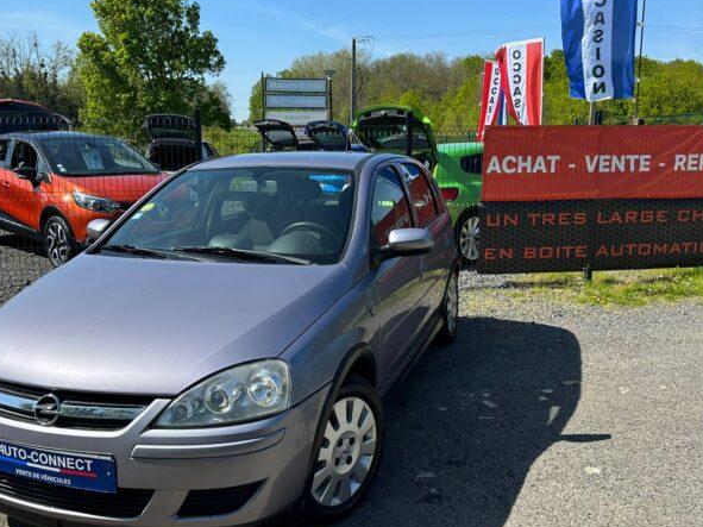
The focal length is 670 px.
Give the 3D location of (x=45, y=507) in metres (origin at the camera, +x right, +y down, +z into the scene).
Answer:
(-1.17, 0.93, 2.53)

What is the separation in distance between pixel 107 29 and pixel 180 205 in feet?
94.5

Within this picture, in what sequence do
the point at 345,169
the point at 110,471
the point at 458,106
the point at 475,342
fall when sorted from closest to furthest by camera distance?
the point at 110,471, the point at 345,169, the point at 475,342, the point at 458,106

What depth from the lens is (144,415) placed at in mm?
2399

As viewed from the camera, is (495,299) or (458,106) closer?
(495,299)

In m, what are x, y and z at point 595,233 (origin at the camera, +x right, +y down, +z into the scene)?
(2.79, -0.34, 7.70)

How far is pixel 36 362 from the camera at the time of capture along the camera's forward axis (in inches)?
101

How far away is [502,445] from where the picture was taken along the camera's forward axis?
3.93 m

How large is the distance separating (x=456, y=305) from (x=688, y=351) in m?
1.97

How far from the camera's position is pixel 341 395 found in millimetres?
2976

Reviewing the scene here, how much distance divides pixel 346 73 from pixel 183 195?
70626mm

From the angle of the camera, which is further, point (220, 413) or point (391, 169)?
point (391, 169)

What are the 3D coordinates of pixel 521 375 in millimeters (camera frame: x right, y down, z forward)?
(1287, 846, 5095)

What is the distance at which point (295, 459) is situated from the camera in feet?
8.60

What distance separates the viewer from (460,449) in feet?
12.7

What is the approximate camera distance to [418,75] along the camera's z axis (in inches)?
2706

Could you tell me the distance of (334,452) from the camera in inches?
117

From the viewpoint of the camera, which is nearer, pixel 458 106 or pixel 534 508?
pixel 534 508

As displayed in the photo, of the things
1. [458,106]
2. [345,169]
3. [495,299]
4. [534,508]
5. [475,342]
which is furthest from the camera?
[458,106]

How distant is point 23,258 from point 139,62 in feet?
72.4

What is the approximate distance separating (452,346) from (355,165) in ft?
7.54

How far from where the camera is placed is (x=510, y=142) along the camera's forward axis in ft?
23.9

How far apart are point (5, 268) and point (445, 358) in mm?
6246
